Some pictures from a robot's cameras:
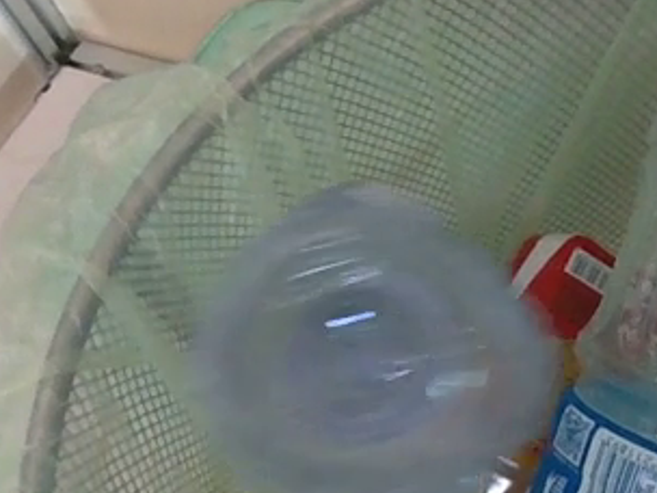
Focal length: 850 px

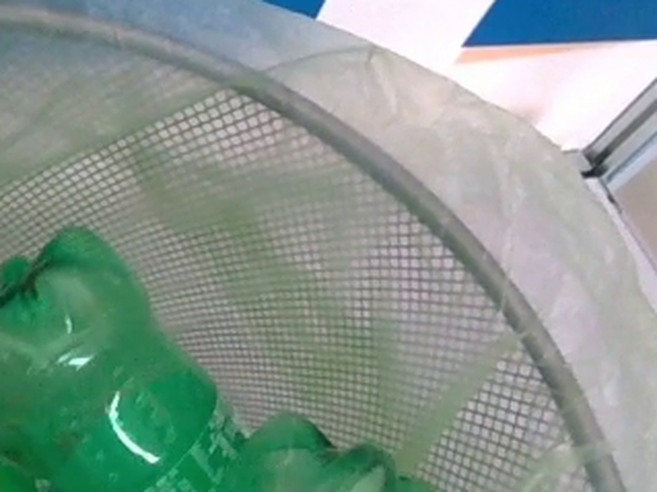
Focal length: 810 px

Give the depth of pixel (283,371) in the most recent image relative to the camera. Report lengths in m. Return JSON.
{"value_m": 0.262}

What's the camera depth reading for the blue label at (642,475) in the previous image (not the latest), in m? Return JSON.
{"value_m": 0.183}

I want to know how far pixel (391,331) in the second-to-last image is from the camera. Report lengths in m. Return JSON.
{"value_m": 0.228}

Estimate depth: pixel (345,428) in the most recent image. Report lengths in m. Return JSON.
{"value_m": 0.249}

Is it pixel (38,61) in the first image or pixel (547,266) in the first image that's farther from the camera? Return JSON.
{"value": "pixel (38,61) in the first image"}

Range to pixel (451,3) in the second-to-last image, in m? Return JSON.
{"value_m": 0.225}

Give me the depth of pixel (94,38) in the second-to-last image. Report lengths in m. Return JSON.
{"value_m": 0.714}

